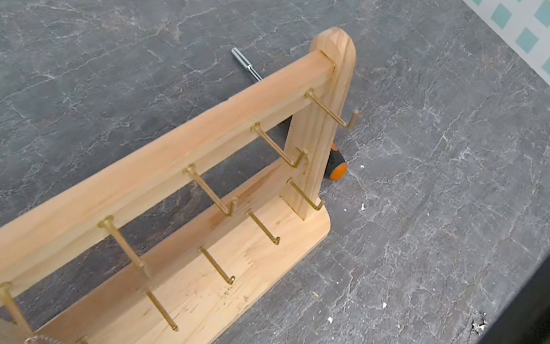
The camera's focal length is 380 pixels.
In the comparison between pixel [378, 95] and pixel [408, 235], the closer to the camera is pixel [408, 235].
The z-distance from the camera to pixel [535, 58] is 589 mm.
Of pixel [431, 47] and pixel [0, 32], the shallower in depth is pixel [0, 32].
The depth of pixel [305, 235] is 352 mm.
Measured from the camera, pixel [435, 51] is 530 mm away.
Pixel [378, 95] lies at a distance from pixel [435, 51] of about 138 mm.
